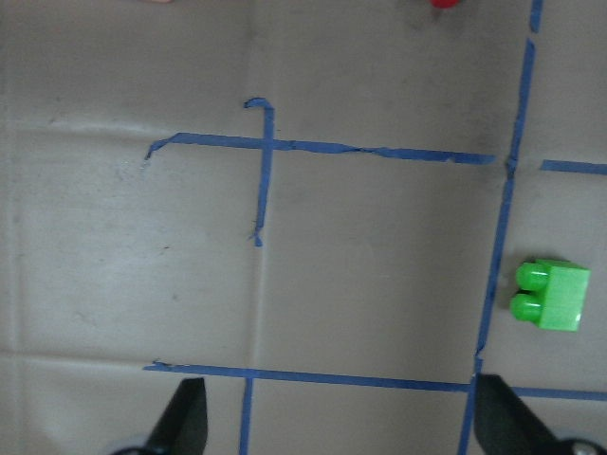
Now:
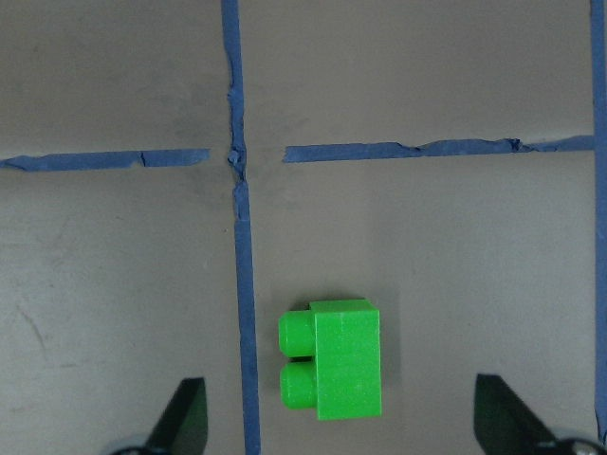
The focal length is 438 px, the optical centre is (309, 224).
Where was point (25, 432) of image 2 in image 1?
[272, 320]
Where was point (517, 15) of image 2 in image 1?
out of view
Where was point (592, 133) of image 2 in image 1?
out of view
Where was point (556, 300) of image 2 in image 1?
out of view
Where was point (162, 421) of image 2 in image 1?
on the gripper
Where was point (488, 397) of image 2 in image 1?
on the gripper
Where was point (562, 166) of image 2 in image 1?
out of view
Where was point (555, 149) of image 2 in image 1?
out of view
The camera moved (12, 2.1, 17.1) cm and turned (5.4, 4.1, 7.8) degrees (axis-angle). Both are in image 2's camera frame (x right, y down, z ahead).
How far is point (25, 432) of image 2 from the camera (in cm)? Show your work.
In image 1: (272, 320)
Lens distortion: small
With the camera's turn undone = (272, 320) rotated by (-5.4, -4.1, -7.8) degrees = (256, 372)
Parallax in x = 256 - 25 = 231 px
Pixels from centre = 256 - 309 = -53 px
Depth = (focal length * move right - pixels from centre * move ahead) / parallax = (438 * 12 - (-53) * 17.1) / 231 = (5256 - (-906.3)) / 231 = 6162.3 / 231 = 26.7 cm
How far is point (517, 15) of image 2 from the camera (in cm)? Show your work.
In image 1: out of view, so can't triangulate
Depth: about 27.6 cm
